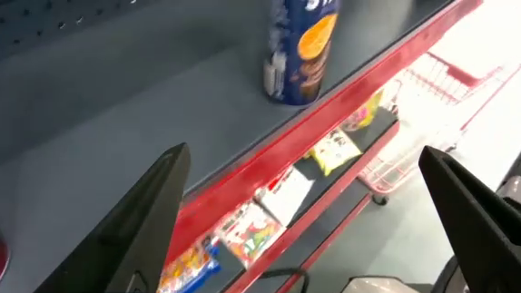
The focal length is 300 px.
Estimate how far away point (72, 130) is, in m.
0.30
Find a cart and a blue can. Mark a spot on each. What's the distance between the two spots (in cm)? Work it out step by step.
Cart: at (449, 84), depth ≈ 80.6 cm
Blue can: at (304, 18), depth ≈ 25.8 cm
Difference in the image plane ≈ 44.1 cm
Depth difference = 80.6 - 25.8 = 54.8 cm
Total distance = sqrt(difference in the image plane^2 + depth difference^2) = sqrt(44.1^2 + 54.8^2) = 70.3 cm
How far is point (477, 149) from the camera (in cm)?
158.1
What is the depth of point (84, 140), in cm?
29.2
